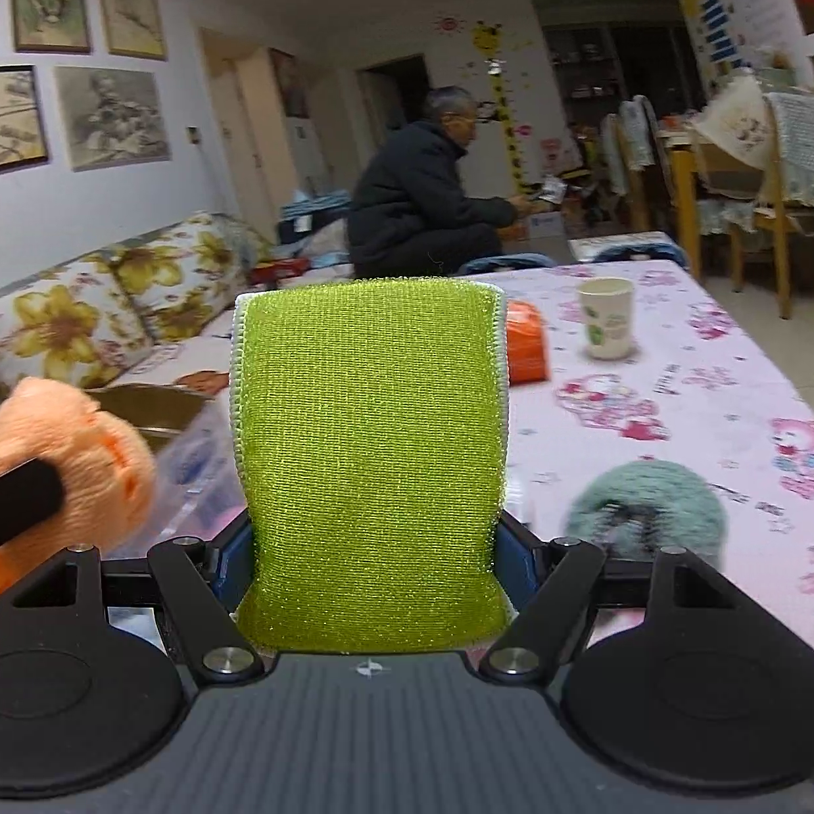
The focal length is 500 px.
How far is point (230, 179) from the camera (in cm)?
217.6
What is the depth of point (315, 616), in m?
0.118
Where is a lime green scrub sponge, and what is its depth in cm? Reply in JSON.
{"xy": [368, 457], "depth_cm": 11.5}
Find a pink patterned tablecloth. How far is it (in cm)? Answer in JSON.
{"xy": [730, 405], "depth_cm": 33.8}
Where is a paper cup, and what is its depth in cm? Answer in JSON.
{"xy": [605, 316], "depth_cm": 45.6}
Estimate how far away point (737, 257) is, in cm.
154.9
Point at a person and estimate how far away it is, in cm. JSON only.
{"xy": [434, 188], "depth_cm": 136.4}
